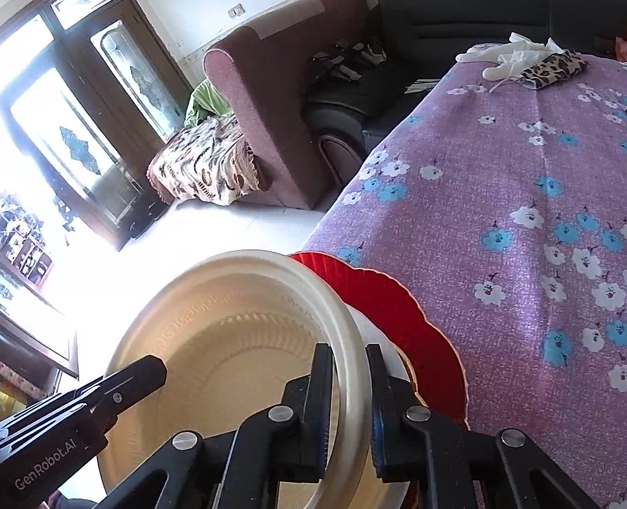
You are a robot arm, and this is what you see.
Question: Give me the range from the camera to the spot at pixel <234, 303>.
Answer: ~15.6 centimetres

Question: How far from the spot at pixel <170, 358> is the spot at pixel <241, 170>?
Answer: ~139.8 centimetres

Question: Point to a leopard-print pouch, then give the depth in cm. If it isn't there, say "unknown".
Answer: <555, 70>, 28.3 centimetres

